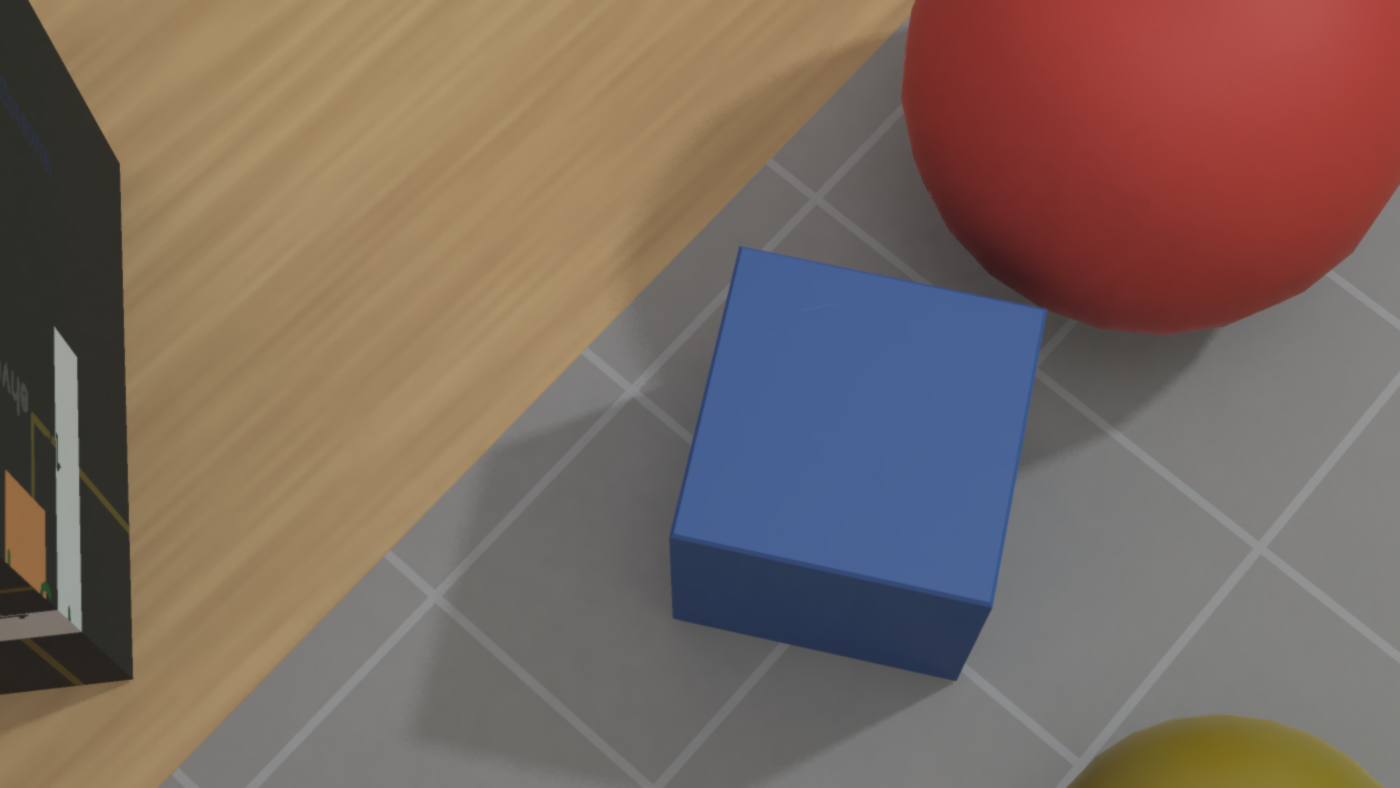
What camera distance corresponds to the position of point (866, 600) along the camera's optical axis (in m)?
0.31

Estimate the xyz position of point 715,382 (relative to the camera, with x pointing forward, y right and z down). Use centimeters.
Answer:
(31.1, 0.2, -0.2)

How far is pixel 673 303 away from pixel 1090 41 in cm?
9.2

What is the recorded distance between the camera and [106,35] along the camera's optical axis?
1.263 feet

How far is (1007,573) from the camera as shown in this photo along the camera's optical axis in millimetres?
349

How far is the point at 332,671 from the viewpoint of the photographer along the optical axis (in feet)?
1.13

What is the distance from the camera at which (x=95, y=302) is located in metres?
0.34

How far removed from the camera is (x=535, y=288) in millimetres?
368

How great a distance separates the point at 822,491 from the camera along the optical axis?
1.001 feet

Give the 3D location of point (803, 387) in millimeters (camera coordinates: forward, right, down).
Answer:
(311, 15, -1)

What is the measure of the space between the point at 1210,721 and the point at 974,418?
0.176ft

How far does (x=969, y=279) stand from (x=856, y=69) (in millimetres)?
45

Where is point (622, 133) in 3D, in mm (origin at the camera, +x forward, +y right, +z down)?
(378, -14, -46)

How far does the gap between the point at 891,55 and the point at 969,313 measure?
0.08 metres

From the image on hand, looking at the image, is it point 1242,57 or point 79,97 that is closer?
point 1242,57

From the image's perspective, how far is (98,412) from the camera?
33.9 centimetres

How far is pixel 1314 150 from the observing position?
30.5cm

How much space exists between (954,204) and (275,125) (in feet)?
0.41

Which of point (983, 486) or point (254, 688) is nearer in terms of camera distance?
point (983, 486)

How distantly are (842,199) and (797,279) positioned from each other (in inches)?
2.33
